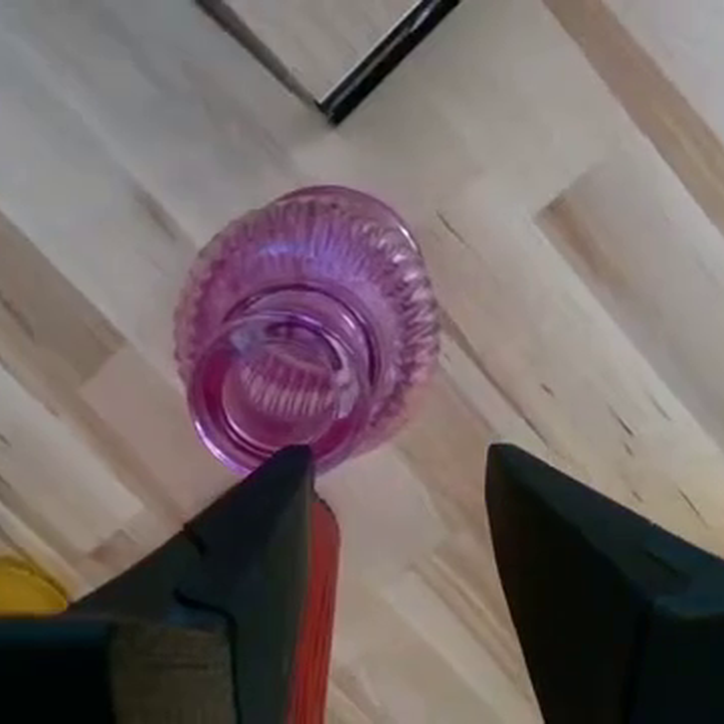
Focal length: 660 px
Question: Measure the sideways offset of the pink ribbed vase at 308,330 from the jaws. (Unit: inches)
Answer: 0.6 inches to the left

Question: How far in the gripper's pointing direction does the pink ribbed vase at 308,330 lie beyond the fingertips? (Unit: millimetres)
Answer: 23 millimetres

